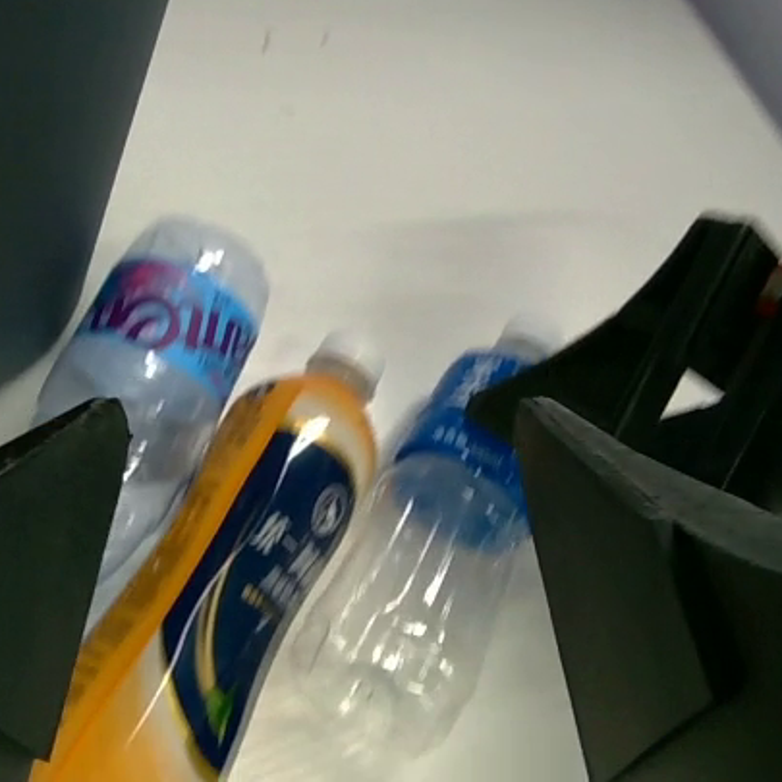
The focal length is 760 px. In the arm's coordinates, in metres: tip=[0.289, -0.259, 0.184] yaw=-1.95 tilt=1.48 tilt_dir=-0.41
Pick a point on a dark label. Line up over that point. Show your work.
Dark label: at (246, 572)
Spot straight below the gripper: (196, 569)
Offset right in the image ≈ 0.016 m
Offset up in the image ≈ 0.001 m
Image right, in the arm's axes = (cos(yaw), sin(yaw)) = (cos(-1.95), sin(-1.95)) = (-0.370, -0.929)
Image up, in the arm's axes = (-sin(yaw), cos(yaw)) = (0.929, -0.370)
Move = offset right · image right + offset up · image up = 0.016 · (-0.370, -0.929) + 0.001 · (0.929, -0.370) = (-0.005, -0.015) m
Target = tip + move = (0.289, -0.259) + (-0.005, -0.015) = (0.284, -0.274) m
Length of the move = √((-0.005)² + (-0.015)²) = 0.016 m
Lined up already (within 0.02 m)? 0.016 < 0.02, so yes
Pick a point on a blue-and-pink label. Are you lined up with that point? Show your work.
Blue-and-pink label: at (170, 319)
Spot straight below the gripper: (196, 569)
Offset right in the image ≈ -0.022 m
Offset up in the image ≈ 0.082 m
Image right, in the arm's axes = (cos(yaw), sin(yaw)) = (cos(-1.95), sin(-1.95)) = (-0.370, -0.929)
Image up, in the arm's axes = (-sin(yaw), cos(yaw)) = (0.929, -0.370)
Move = offset right · image right + offset up · image up = -0.022 · (-0.370, -0.929) + 0.082 · (0.929, -0.370) = (0.084, -0.010) m
Target = tip + move = (0.289, -0.259) + (0.084, -0.010) = (0.373, -0.269) m
Length of the move = √(0.084² + (-0.010)²) = 0.085 m
Lined up (within 0.02 m)? 0.085 ≥ 0.02, so no
